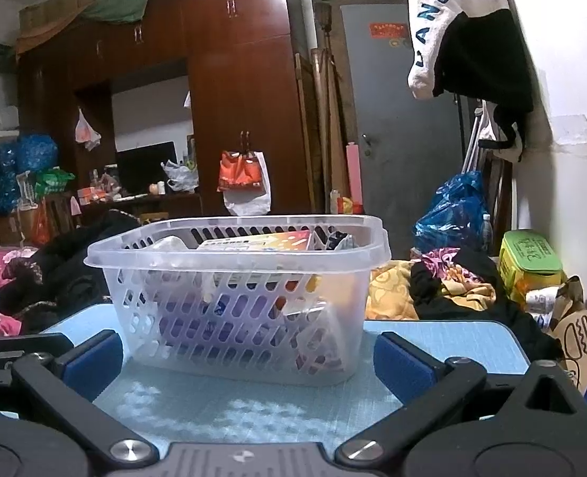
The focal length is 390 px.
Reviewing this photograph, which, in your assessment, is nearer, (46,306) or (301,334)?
(301,334)

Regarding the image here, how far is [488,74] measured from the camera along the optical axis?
1.137 meters

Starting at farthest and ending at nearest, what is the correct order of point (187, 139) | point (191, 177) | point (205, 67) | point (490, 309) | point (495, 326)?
1. point (187, 139)
2. point (191, 177)
3. point (205, 67)
4. point (490, 309)
5. point (495, 326)

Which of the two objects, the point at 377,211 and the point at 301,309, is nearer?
the point at 301,309

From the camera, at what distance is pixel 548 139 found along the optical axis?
42.34 inches

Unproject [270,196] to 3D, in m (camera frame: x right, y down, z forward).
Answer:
(-0.149, -0.275, 2.576)

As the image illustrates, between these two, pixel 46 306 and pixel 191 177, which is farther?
pixel 191 177

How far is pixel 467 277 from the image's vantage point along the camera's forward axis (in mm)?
1156

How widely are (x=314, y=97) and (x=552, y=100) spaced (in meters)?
1.900

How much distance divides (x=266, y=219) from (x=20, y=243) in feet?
10.154

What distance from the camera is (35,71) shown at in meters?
2.838

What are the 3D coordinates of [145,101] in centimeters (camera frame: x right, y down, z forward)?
(-128.2, -121.7, 317.2)

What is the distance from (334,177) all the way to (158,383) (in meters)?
2.531

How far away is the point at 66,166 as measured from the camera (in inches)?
116.92

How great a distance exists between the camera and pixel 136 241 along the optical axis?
44.0cm

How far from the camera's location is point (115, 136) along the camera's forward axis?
3.324m

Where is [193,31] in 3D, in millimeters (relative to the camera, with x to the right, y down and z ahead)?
(-677, -1471, 2469)

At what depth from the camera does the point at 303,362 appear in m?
0.336

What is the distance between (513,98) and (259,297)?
1.244 metres

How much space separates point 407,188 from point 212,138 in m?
1.401

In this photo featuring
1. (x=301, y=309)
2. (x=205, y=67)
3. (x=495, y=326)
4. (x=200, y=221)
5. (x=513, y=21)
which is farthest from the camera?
(x=205, y=67)

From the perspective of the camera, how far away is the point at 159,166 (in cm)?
298.5

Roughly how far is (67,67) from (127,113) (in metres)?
0.718
